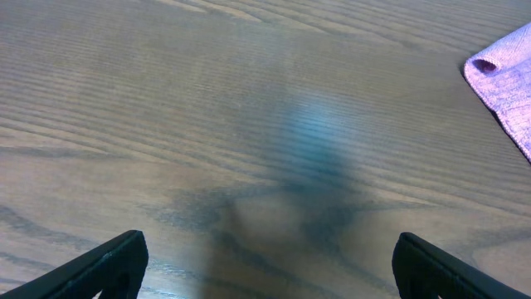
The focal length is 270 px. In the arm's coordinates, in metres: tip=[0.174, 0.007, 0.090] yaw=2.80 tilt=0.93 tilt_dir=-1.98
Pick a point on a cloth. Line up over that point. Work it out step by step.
Cloth: at (506, 79)
Where the gripper would land: (251, 266)
Offset right in the picture ≈ 0.263 m
Offset up in the picture ≈ 0.185 m
Picture right, in the arm's axes = (cos(yaw), sin(yaw)) = (cos(2.80), sin(2.80)) = (-0.942, 0.335)
Picture up, in the arm's axes = (-sin(yaw), cos(yaw)) = (-0.335, -0.942)
Move = offset right × picture right + offset up × picture up = 0.263 × (-0.942, 0.335) + 0.185 × (-0.335, -0.942) = (-0.310, -0.086) m
New position = tip + move = (0.174, 0.007) + (-0.310, -0.086) = (-0.136, -0.079) m
Distance to move = √((-0.310)² + (-0.086)²) = 0.322 m
Already lined up (within 0.02 m)? 0.322 ≥ 0.02, so no
